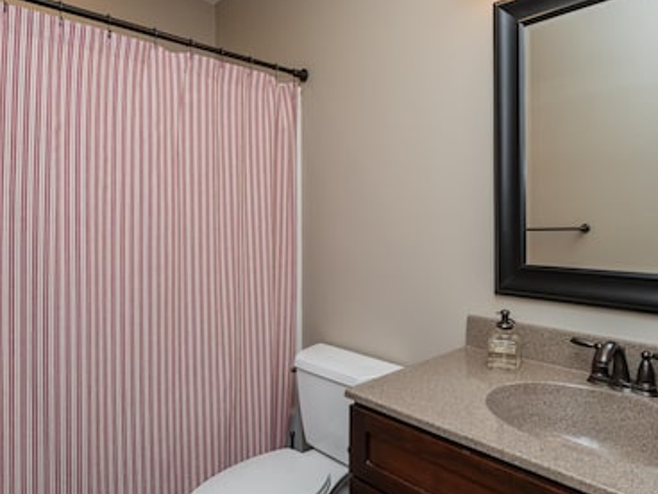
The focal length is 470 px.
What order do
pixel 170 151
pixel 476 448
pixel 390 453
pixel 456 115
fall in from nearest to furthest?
pixel 476 448 < pixel 390 453 < pixel 456 115 < pixel 170 151

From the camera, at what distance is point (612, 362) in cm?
107

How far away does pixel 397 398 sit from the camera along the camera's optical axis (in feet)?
3.46

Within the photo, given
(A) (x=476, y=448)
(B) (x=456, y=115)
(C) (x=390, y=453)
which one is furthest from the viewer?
(B) (x=456, y=115)

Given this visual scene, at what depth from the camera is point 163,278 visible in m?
1.73

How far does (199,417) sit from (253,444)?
281 mm

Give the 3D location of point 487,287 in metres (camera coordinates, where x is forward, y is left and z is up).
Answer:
(1.37, -0.48, -0.12)

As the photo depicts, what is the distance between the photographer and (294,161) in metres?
2.05

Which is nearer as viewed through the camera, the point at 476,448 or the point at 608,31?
the point at 476,448

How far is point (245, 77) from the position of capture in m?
1.87

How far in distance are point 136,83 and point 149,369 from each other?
989 millimetres

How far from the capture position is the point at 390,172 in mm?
1637

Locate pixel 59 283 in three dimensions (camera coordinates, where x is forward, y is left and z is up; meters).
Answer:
(1.55, 0.82, -0.11)

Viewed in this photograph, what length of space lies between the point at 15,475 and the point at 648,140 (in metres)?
1.98

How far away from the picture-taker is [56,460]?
5.16ft

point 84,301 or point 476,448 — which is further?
point 84,301

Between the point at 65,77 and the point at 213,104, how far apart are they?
0.48 meters

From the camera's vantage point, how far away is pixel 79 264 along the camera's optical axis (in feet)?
5.18

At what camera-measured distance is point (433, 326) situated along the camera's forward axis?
153 centimetres

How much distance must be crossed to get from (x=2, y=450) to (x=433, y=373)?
4.17ft

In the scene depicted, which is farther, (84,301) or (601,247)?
(84,301)

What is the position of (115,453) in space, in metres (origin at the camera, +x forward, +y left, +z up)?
(1.67, 0.70, -0.69)

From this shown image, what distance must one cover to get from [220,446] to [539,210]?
4.83 ft
